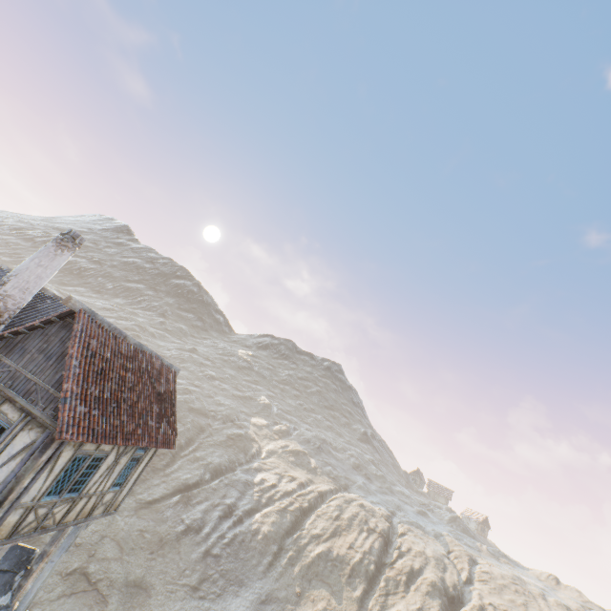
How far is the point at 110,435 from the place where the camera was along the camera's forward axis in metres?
9.70

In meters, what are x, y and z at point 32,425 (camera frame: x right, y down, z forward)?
(-7.46, 3.28, 8.36)

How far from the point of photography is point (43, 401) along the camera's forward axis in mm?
8484

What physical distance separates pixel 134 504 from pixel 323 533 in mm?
20273

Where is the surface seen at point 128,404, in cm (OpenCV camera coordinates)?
(-646, 361, 1115)

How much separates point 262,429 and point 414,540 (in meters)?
29.0

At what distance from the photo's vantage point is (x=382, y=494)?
56.2 meters

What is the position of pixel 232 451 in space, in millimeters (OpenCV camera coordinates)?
(-10399, 20730, 43500)

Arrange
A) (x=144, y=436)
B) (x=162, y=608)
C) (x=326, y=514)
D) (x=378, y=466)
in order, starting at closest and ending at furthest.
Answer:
(x=144, y=436)
(x=162, y=608)
(x=326, y=514)
(x=378, y=466)

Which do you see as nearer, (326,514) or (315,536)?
(315,536)

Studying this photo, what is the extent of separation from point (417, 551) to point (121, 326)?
222 feet

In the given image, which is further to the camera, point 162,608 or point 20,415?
point 162,608

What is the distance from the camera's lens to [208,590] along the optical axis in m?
24.2

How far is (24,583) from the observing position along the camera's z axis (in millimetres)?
10477

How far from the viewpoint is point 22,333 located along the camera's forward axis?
936 cm

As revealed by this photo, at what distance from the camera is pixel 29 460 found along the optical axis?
7977 mm

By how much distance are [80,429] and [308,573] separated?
30958 mm

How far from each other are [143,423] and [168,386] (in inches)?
124

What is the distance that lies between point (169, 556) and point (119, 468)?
67.0 feet

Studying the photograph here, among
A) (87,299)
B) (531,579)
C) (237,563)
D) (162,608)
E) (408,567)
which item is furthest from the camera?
(87,299)

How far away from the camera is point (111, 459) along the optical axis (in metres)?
10.8

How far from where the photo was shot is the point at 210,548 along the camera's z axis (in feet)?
90.0

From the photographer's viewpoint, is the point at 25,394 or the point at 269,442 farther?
the point at 269,442
